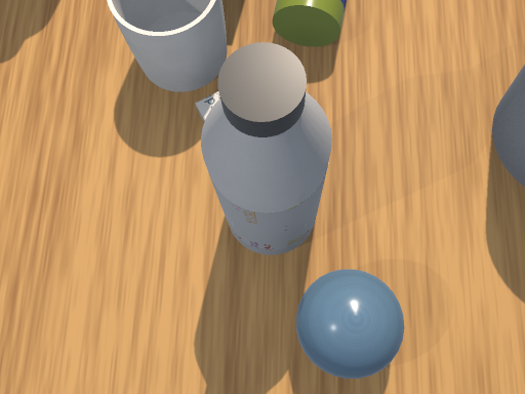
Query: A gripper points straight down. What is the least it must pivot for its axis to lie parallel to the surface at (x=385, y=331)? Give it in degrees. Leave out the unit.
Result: 56
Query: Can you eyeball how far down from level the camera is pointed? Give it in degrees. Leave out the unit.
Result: 73
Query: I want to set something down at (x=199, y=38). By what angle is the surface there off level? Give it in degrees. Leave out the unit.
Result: 90
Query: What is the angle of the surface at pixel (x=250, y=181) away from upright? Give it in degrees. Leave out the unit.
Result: 24
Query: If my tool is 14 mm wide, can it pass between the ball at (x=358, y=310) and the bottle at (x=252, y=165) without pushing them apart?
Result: Yes
